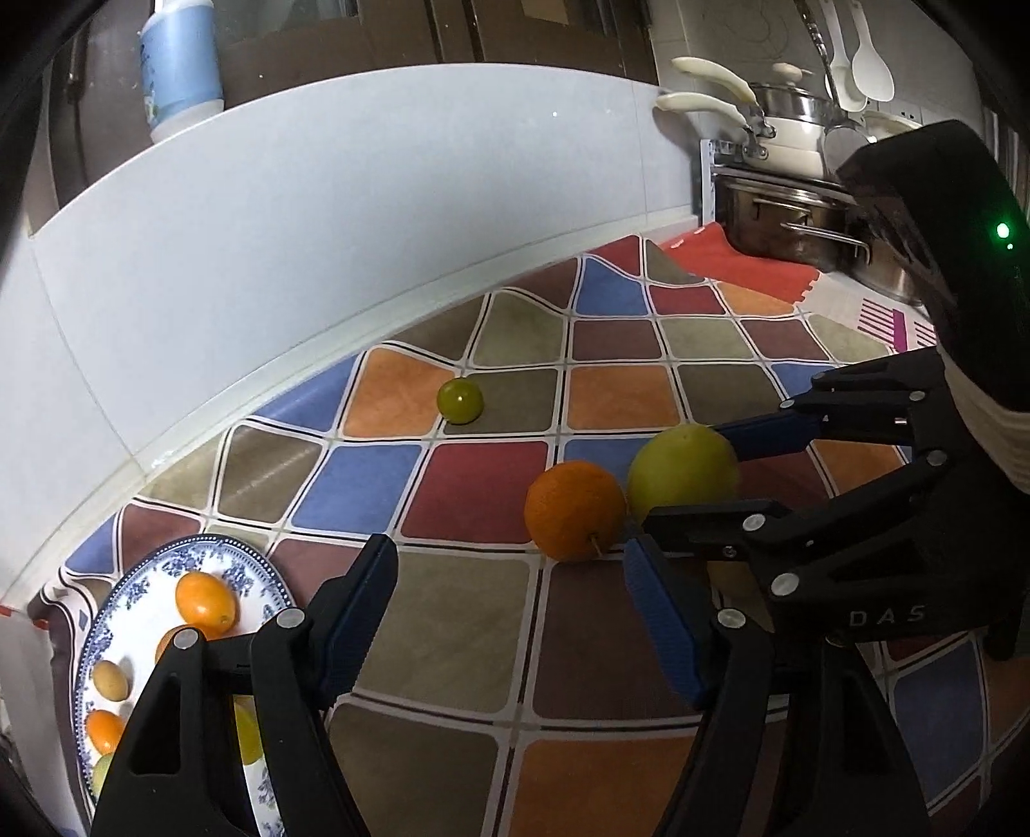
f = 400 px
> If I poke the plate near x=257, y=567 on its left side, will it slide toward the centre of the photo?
yes
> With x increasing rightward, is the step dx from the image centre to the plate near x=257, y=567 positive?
no
